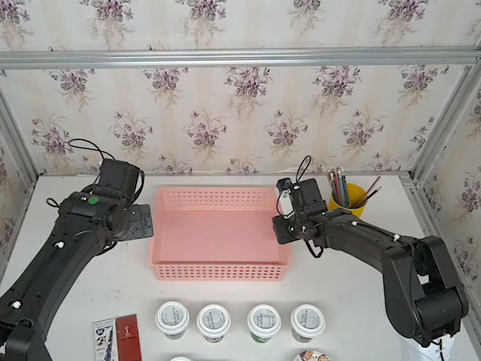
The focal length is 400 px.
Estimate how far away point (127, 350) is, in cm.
88.1
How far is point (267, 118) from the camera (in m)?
1.135
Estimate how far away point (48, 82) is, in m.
1.022
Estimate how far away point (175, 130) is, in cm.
115.7
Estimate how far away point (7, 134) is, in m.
1.107
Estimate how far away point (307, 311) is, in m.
0.875
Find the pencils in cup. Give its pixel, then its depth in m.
(334, 175), 0.994 m
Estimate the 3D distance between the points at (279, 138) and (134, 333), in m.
0.677
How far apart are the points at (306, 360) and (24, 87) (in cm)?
94.3
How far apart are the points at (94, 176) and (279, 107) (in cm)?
59.4
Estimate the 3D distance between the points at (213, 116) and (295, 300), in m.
0.541
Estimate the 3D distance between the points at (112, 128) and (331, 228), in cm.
69.9
